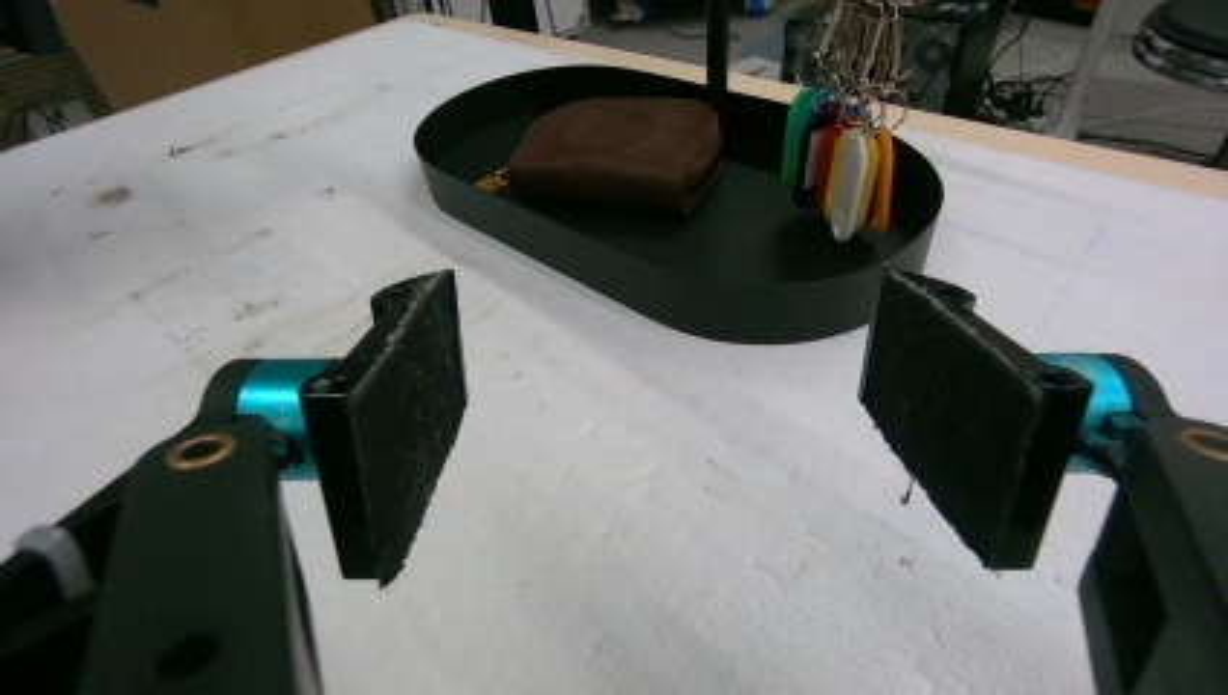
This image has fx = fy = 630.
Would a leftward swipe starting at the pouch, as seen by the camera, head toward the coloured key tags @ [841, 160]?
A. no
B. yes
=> A. no
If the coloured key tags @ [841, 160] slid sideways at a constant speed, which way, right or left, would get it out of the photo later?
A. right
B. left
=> B. left
